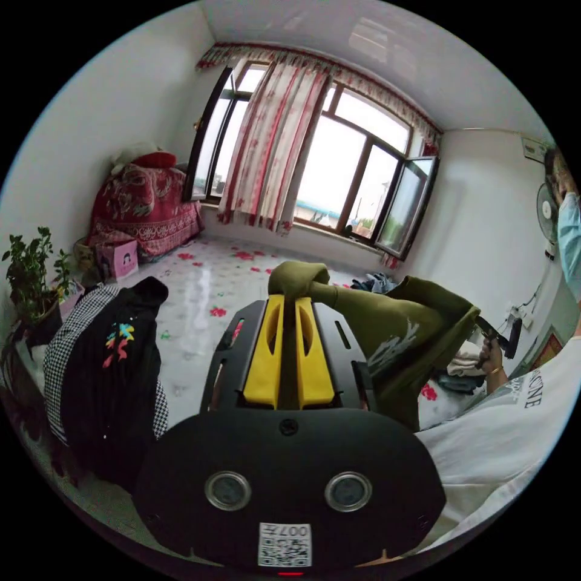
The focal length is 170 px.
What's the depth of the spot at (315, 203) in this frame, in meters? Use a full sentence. The spot at (315, 203) sits 2.150 m from the camera.
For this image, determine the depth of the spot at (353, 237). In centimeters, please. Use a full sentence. The spot at (353, 237) is at a depth of 242.6 cm.
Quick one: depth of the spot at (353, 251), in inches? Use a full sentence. The spot at (353, 251) lies at roughly 91.3 in from the camera.
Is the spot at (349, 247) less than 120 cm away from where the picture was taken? No
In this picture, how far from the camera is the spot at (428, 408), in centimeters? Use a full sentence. The spot at (428, 408) appears at a camera distance of 66.7 cm.
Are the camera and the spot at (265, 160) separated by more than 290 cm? No
